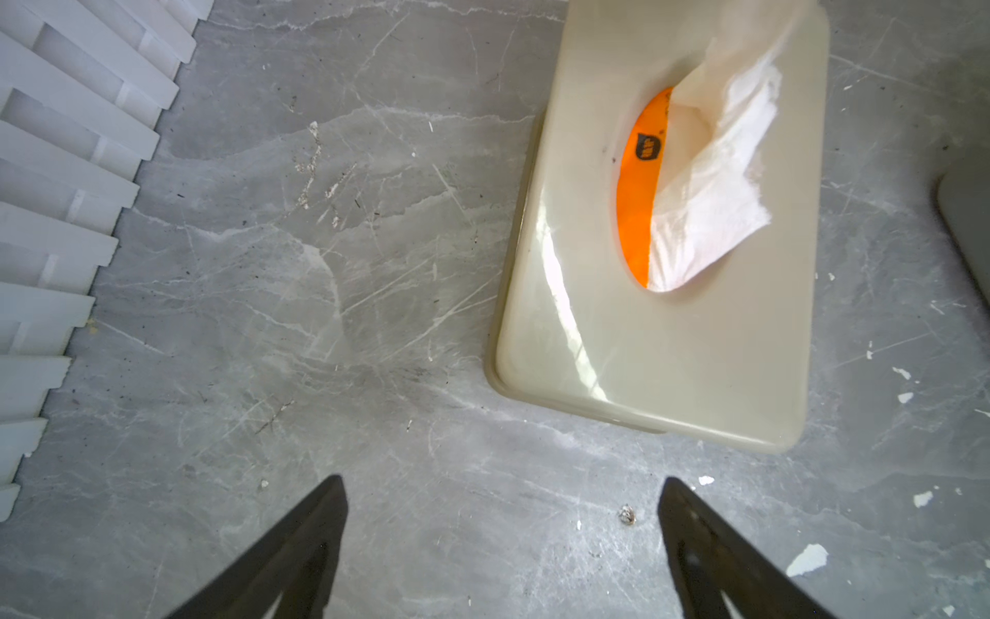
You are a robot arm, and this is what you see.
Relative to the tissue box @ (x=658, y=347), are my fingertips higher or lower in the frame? In the frame, the fingertips appear lower than the tissue box @ (x=658, y=347).
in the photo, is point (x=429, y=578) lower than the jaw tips Yes.
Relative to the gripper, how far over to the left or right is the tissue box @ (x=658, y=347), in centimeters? Close to 6.2 cm right.
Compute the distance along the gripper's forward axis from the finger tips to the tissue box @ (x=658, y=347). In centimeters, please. The tissue box @ (x=658, y=347): 5.0 cm.
